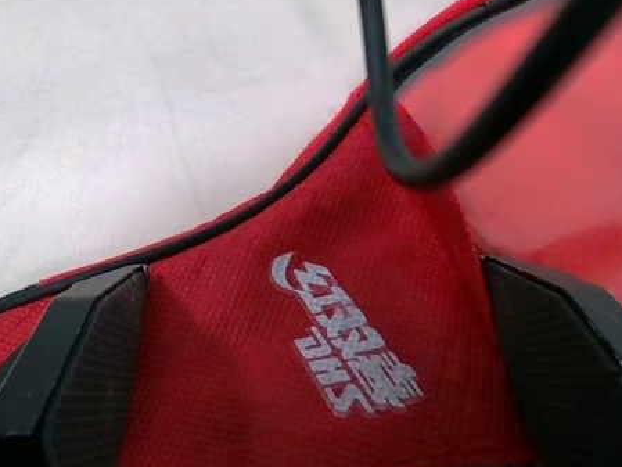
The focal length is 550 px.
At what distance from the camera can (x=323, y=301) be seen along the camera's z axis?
9.9cm

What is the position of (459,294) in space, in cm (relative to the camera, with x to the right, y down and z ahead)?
(2.6, 1.1, 10.0)

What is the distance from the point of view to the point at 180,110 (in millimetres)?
153

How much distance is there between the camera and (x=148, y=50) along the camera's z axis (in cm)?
16.4

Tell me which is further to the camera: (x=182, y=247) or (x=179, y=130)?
(x=179, y=130)

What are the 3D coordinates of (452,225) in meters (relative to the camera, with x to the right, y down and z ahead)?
(0.026, -0.002, 0.106)

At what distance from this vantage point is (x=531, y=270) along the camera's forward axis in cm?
8.7

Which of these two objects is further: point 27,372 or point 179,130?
point 179,130

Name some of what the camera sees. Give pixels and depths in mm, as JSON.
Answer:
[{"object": "case", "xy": [274, 415], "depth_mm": 88}]

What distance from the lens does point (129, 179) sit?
0.450ft

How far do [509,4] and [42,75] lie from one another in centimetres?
12.9

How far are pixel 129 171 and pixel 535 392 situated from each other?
105 mm

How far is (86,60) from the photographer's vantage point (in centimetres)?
15.8

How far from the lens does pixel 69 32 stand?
16.4cm

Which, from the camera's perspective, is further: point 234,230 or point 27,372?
point 234,230

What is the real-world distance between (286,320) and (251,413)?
0.017 m

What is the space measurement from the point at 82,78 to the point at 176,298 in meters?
0.092

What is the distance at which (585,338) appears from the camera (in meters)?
0.072
